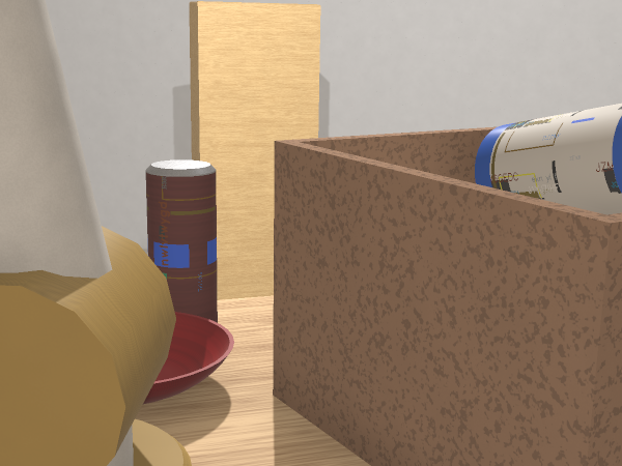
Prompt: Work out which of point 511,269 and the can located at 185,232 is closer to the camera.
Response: point 511,269

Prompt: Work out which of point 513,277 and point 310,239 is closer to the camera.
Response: point 513,277

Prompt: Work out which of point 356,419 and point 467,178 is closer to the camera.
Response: point 356,419

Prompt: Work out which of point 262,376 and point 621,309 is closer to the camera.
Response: point 621,309

